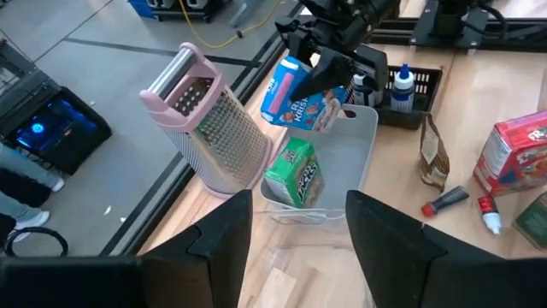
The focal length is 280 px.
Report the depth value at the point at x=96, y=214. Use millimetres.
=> about 1757 millimetres
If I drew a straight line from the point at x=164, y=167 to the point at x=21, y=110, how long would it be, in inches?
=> about 39.7 inches
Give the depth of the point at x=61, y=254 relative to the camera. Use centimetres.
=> about 159.8 centimetres
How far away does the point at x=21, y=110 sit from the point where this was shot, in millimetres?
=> about 1807 millimetres
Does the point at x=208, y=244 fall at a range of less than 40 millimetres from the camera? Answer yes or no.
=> no
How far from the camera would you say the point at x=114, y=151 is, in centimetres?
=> about 206.2 centimetres
